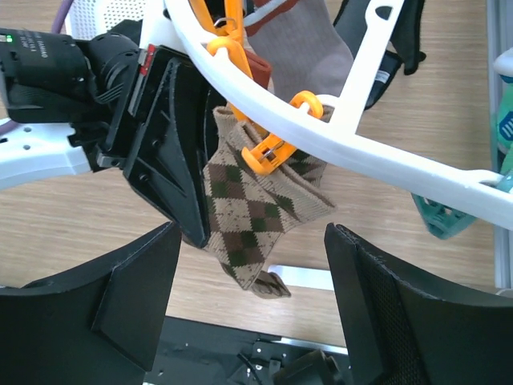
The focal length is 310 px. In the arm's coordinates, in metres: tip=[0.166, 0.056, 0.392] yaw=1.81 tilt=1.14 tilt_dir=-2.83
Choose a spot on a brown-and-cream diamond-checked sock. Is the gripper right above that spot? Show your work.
Brown-and-cream diamond-checked sock: pixel (253, 208)
Spot straight below the gripper: (269, 244)
Error right in the picture: about -0.010 m
Error up in the picture: about 0.023 m
Picture right, in the arm's axes = (cos(yaw), sin(yaw)) = (cos(1.81), sin(1.81)) = (-0.237, 0.972)
Picture up, in the arm's axes = (-sin(yaw), cos(yaw)) = (-0.972, -0.237)
Move = error right * picture right + error up * picture up = -0.010 * (-0.237, 0.972) + 0.023 * (-0.972, -0.237) = (-0.020, -0.015) m
New position = tip + move = (0.166, 0.056) + (-0.020, -0.015) = (0.146, 0.041) m
Length of the move = sqrt((-0.020)^2 + (-0.015)^2) = 0.025 m
Lined up (within 0.02 m)? 0.025 >= 0.02, so no
